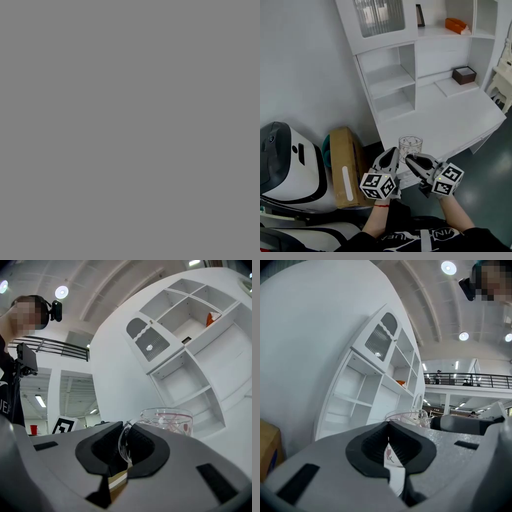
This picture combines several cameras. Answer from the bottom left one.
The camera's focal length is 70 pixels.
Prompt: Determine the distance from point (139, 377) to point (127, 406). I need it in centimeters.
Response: 41.1 centimeters.

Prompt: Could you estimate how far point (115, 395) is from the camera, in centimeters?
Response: 113.7 centimeters.

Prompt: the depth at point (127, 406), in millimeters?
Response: 949 millimeters.

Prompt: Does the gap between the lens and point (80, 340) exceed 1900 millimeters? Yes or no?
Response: Yes.

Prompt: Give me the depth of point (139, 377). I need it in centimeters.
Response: 84.4 centimeters.

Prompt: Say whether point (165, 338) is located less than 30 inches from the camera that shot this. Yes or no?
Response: Yes.

